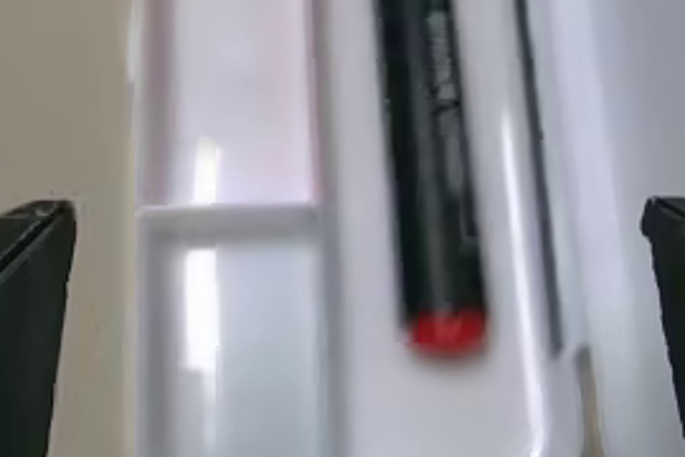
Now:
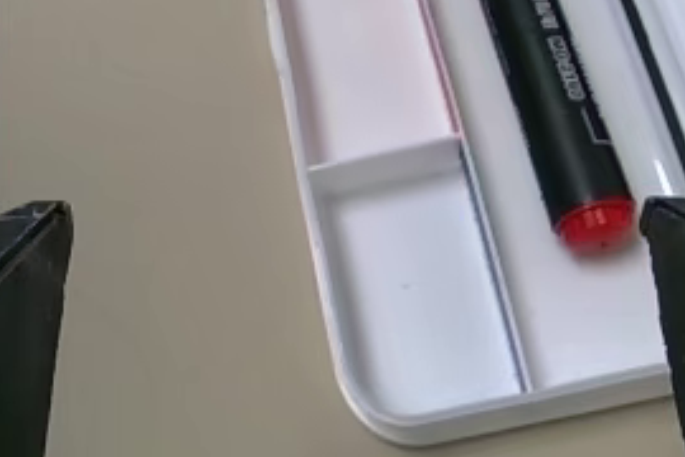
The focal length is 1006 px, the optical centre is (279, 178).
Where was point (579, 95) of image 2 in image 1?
[458, 185]
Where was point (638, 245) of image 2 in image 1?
[480, 366]
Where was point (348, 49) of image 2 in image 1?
[217, 67]
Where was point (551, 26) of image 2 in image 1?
[446, 98]
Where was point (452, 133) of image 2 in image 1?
[310, 200]
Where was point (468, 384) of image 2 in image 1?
out of view
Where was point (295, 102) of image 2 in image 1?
[145, 119]
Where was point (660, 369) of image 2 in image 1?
out of view
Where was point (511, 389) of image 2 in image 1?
out of view
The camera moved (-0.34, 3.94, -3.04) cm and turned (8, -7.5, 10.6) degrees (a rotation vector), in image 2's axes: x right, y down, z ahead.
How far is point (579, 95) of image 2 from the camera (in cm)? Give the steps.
In image 1: (458, 185)
Lens distortion: small
With the camera's turn undone = (458, 185) rotated by (-8, 7.5, -10.6) degrees = (611, 281)
Parallax in y = 281 − 95 = 186 px
Pixels from centre = 281 − 178 = 103 px
Depth = (focal length × move down − pixels from centre × move ahead) / parallax = (1006 × 3.94 − 103 × (-3.04)) / 186 = (3963.64 − (-313.12)) / 186 = 4276.76 / 186 = 23.0 cm
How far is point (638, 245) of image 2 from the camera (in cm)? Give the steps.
In image 1: (480, 366)
Lens distortion: small
With the camera's turn undone = (480, 366) rotated by (-8, 7.5, -10.6) degrees = (678, 469)
Parallax in y = 469 − 245 = 224 px
Pixels from centre = 469 − 178 = 291 px
Depth = (focal length × move down − pixels from centre × move ahead) / parallax = (1006 × 3.94 − 291 × (-3.04)) / 224 = (3963.64 − (-884.64)) / 224 = 4848.28 / 224 = 21.6 cm
